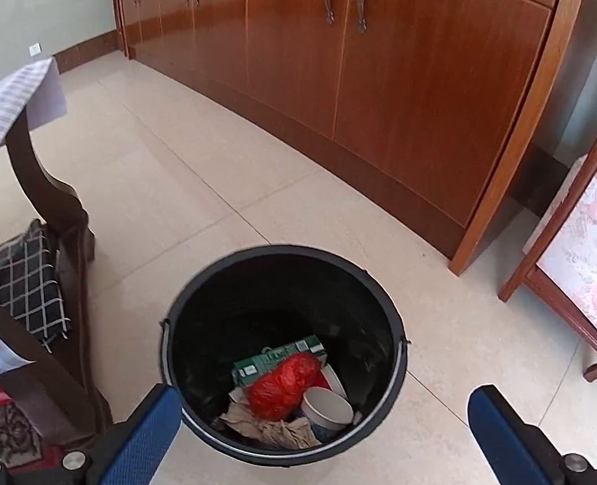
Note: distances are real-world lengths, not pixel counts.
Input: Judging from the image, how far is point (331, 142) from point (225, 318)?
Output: 56.7 cm.
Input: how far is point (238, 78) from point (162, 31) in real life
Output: 69.1 cm.
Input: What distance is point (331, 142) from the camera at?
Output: 83.9 cm.
